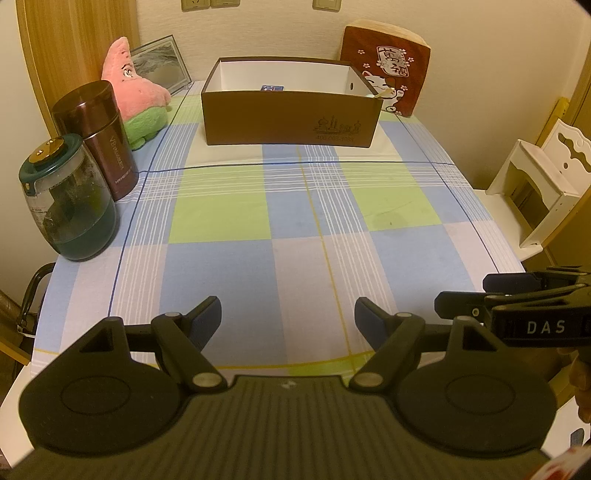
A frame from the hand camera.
1. how far is point (311,158) from point (169,41) in real life
57.1 centimeters
2. Can you see whether point (354,218) or point (170,109) is farther from the camera?
Point (170,109)
3. What's the distance to point (169,41) from the camera position?
59.7 centimeters
4. Hey, which is nearer the camera, point (311,158) or point (488,48)?
Point (311,158)
